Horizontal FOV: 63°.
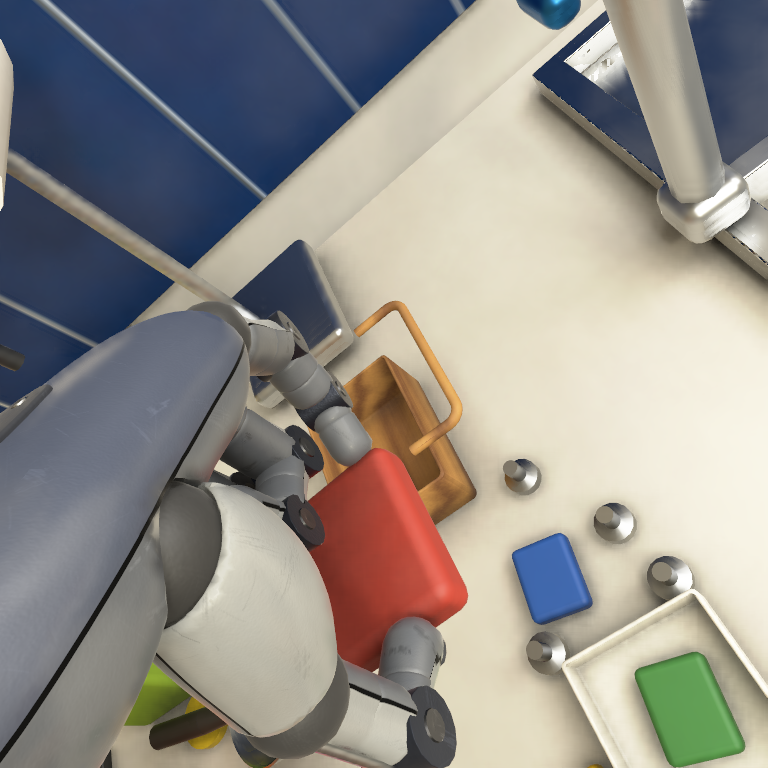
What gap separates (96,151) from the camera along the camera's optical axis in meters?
0.788

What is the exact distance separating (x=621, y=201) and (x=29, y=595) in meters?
0.585

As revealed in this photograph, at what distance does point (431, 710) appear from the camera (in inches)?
5.53

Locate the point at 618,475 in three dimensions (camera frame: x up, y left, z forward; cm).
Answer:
(-6.8, -17.4, 46.8)

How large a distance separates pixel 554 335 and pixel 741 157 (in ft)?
0.625

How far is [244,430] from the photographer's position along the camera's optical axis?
0.535ft

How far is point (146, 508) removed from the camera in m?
0.089

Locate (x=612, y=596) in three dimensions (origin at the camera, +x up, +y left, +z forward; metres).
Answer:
(-0.147, -0.159, 0.437)

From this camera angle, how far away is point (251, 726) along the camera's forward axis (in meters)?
0.110

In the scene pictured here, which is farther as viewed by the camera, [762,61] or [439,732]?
[762,61]

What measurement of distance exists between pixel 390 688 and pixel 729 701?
1.112 feet

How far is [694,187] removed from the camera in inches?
16.97

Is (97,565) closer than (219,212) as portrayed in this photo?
Yes

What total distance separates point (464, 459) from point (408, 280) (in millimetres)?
223

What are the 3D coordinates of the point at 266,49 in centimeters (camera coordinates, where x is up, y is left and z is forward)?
(40.9, 14.4, 77.1)

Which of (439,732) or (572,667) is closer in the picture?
(439,732)

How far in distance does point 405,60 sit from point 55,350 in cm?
67.0

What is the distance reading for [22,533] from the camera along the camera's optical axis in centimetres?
7.6

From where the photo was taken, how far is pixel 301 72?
0.804 metres

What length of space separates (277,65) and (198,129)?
0.129 m

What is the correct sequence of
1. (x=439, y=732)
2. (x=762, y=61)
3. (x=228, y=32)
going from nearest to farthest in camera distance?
1. (x=439, y=732)
2. (x=762, y=61)
3. (x=228, y=32)

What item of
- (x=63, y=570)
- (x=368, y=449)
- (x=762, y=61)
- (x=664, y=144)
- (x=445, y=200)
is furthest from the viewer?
(x=445, y=200)

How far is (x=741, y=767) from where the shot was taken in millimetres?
360
